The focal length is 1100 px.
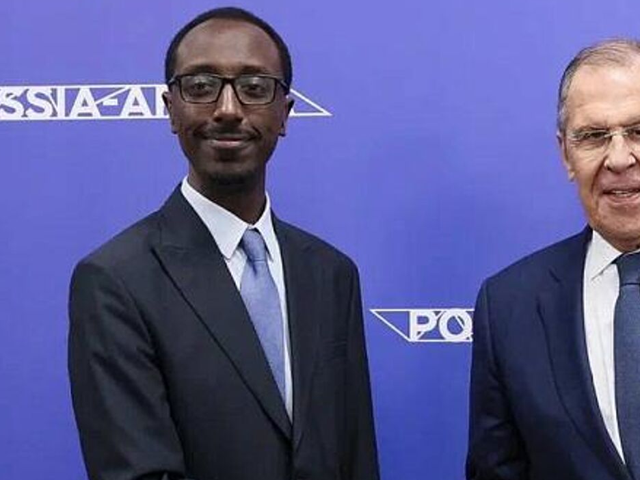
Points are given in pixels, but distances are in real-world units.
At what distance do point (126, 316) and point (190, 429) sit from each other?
0.58 feet

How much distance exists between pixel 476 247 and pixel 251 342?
0.69 metres

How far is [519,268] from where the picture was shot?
1.70 m

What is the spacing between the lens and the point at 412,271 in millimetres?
2115

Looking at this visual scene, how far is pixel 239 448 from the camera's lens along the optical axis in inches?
59.9

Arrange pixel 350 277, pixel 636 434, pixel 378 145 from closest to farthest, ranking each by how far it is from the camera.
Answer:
pixel 636 434 → pixel 350 277 → pixel 378 145

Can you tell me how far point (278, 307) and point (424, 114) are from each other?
2.10ft

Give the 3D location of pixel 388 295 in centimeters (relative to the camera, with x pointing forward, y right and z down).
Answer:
(213, 13, 11)

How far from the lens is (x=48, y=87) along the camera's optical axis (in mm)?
2265

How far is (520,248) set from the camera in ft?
6.78

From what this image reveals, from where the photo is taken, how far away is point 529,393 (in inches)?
61.5

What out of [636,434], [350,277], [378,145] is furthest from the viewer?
[378,145]

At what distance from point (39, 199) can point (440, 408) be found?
89 centimetres

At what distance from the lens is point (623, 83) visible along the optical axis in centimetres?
152

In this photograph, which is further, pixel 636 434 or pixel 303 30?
pixel 303 30

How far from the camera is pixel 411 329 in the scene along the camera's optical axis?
212 cm

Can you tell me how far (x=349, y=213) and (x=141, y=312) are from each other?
71 cm

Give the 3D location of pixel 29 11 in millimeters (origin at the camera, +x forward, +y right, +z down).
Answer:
(2277, -572, -453)

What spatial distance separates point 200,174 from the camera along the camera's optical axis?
159cm

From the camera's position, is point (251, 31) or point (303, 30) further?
point (303, 30)

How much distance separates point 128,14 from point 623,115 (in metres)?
1.10

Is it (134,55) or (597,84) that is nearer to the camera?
(597,84)

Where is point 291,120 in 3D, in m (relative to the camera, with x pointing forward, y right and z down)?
(2.15, -0.05, -0.23)
